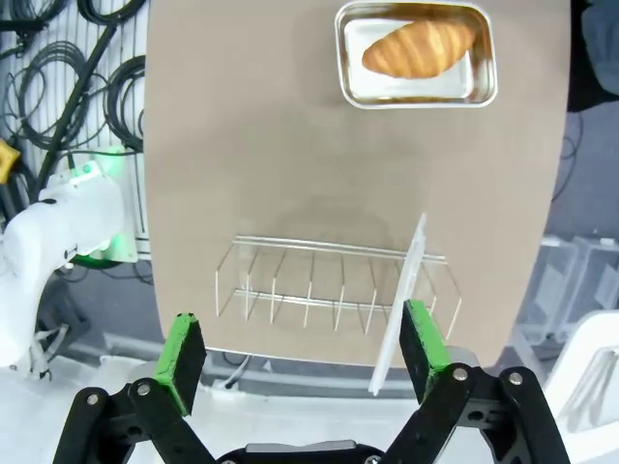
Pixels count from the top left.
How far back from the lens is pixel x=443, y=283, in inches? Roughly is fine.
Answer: Its depth is about 19 in.
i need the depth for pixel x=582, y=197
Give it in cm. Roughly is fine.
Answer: Its depth is about 126 cm.
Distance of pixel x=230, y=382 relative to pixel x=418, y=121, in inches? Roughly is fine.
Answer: My estimate is 72 in.
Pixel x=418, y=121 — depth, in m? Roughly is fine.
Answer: I'd say 0.42 m.
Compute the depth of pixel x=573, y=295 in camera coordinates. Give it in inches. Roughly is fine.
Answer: Maybe 54 in.
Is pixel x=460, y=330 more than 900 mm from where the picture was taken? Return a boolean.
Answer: False
